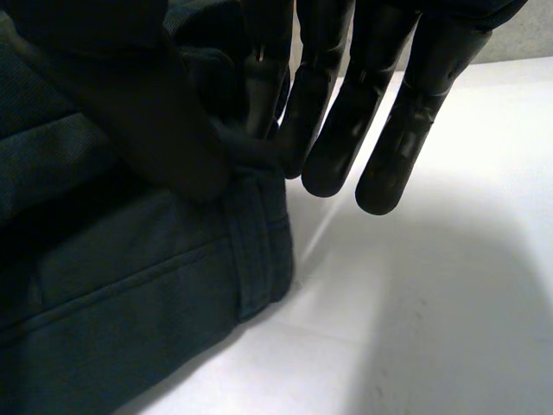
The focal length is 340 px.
In camera coordinates, the surface at 529,75 has a depth of 0.423 m.
In camera coordinates, the surface at 528,52 has a depth of 0.483 m.
In camera coordinates, the surface at 536,67 has a depth of 0.442 m.
In camera coordinates, the surface at 530,17 has a depth of 0.463 m.
In camera coordinates, the surface at 522,62 has a depth of 0.463 m.
The 3D distance between the surface at 530,17 and the surface at 528,52 comes to 0.045 m.
